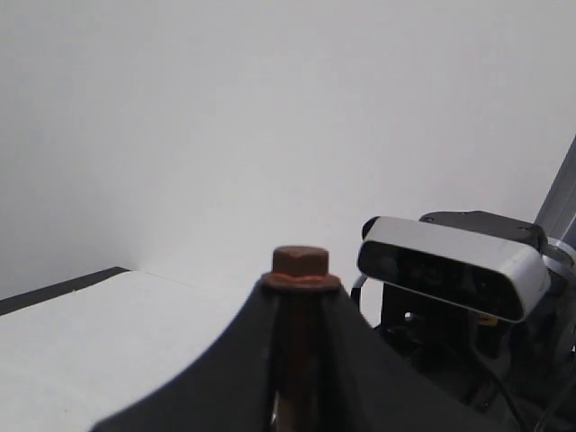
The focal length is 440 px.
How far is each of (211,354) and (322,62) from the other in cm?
63.7

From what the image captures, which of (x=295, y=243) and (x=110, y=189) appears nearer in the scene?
(x=295, y=243)

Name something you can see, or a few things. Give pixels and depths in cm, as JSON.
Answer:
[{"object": "copper-brown bolt", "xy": [300, 264], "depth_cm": 11.3}]

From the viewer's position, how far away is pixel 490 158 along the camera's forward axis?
2.024 ft

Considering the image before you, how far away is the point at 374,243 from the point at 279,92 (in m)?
0.544

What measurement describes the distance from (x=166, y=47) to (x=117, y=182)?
0.894 feet

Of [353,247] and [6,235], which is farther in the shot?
[6,235]

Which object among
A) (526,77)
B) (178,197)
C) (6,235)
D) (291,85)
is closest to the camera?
(526,77)

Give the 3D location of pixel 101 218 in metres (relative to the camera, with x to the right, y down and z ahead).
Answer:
(-0.371, 0.042, 0.884)

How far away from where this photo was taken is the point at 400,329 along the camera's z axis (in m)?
0.203

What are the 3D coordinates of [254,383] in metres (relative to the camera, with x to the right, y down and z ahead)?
(-0.006, 0.031, 0.073)

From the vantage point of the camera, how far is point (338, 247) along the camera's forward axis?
71.9cm

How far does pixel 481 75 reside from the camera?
23.67 inches

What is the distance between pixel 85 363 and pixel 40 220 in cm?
52.1

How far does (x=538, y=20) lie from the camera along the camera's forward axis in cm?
56.7

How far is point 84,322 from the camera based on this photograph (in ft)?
2.055

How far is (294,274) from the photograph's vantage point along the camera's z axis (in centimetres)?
11.3

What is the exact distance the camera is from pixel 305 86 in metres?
0.688
